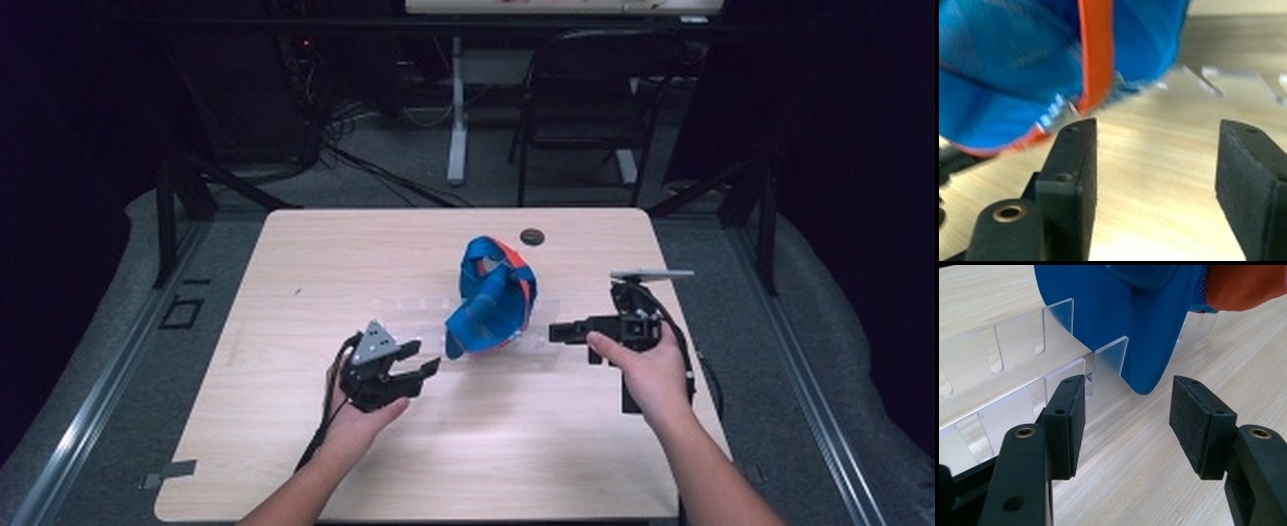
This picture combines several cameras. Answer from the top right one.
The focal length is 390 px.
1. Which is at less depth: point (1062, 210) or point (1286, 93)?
Point (1062, 210)
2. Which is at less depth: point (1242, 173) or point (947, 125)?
Point (1242, 173)
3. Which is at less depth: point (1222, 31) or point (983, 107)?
Point (983, 107)
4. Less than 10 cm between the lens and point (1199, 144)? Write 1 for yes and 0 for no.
0
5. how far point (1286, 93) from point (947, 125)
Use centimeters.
16.0 cm
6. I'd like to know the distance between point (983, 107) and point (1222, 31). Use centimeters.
16.7 cm
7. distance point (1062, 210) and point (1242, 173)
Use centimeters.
4.2 cm
